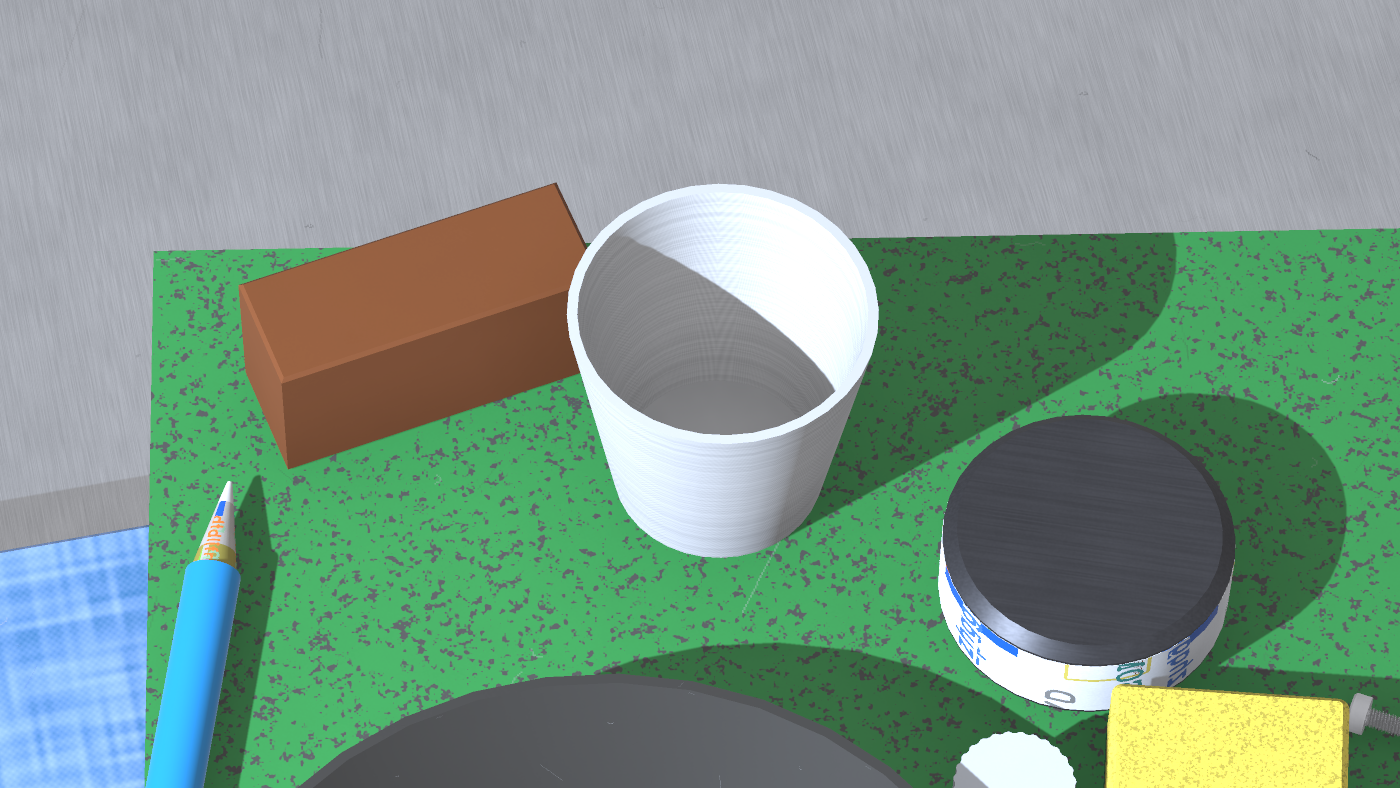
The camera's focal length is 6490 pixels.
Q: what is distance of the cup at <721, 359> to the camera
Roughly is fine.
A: Roughly 1.9 m.
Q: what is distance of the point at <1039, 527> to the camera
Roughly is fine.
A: Roughly 1.9 m.
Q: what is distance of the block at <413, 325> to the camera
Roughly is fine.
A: Roughly 1.9 m.
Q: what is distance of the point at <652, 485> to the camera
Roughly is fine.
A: Roughly 1.9 m.
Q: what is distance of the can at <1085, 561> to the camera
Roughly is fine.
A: Roughly 1.9 m.
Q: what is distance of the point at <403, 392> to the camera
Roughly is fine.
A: Roughly 1.9 m.
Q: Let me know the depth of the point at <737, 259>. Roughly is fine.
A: Roughly 1.9 m.
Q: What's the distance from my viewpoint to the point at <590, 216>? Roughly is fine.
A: Roughly 3.0 m.
